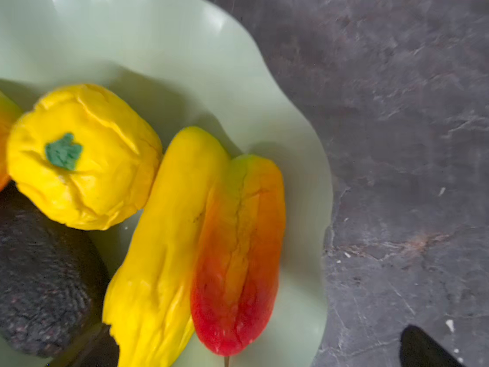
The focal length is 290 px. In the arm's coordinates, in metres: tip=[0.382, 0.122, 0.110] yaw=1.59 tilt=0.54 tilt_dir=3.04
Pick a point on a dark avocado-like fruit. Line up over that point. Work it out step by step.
Dark avocado-like fruit: at (45, 278)
Spot straight below the gripper: (254, 302)
Error right in the picture ≈ -0.099 m
Error up in the picture ≈ 0.004 m
Picture right, in the arm's axes = (cos(yaw), sin(yaw)) = (cos(1.59), sin(1.59)) = (-0.019, 1.000)
Picture up, in the arm's axes = (-sin(yaw), cos(yaw)) = (-1.000, -0.019)
Move = error right × picture right + error up × picture up = -0.099 × (-0.019, 1.000) + 0.004 × (-1.000, -0.019) = (-0.002, -0.099) m
Target = tip + move = (0.382, 0.122) + (-0.002, -0.099) = (0.380, 0.023) m
Distance to move = √((-0.002)² + (-0.099)²) = 0.099 m
Lined up before the move (within 0.02 m)? 0.099 ≥ 0.02, so no
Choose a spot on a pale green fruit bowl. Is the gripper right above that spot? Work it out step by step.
Pale green fruit bowl: at (39, 28)
Spot straight below the gripper: (254, 302)
Error right in the picture ≈ -0.101 m
Error up in the picture ≈ 0.116 m
Picture right, in the arm's axes = (cos(yaw), sin(yaw)) = (cos(1.59), sin(1.59)) = (-0.019, 1.000)
Picture up, in the arm's axes = (-sin(yaw), cos(yaw)) = (-1.000, -0.019)
Move = error right × picture right + error up × picture up = -0.101 × (-0.019, 1.000) + 0.116 × (-1.000, -0.019) = (-0.114, -0.103) m
Target = tip + move = (0.382, 0.122) + (-0.114, -0.103) = (0.268, 0.019) m
Distance to move = √((-0.114)² + (-0.103)²) = 0.154 m
Lined up (within 0.02 m)? 0.154 ≥ 0.02, so no
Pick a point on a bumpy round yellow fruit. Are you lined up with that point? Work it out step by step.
Bumpy round yellow fruit: at (82, 147)
Spot straight below the gripper: (254, 302)
Error right in the picture ≈ -0.073 m
Error up in the picture ≈ 0.060 m
Picture right, in the arm's axes = (cos(yaw), sin(yaw)) = (cos(1.59), sin(1.59)) = (-0.019, 1.000)
Picture up, in the arm's axes = (-sin(yaw), cos(yaw)) = (-1.000, -0.019)
Move = error right × picture right + error up × picture up = -0.073 × (-0.019, 1.000) + 0.060 × (-1.000, -0.019) = (-0.059, -0.074) m
Target = tip + move = (0.382, 0.122) + (-0.059, -0.074) = (0.323, 0.048) m
Distance to move = √((-0.059)² + (-0.074)²) = 0.095 m
Lined up (within 0.02 m)? 0.095 ≥ 0.02, so no
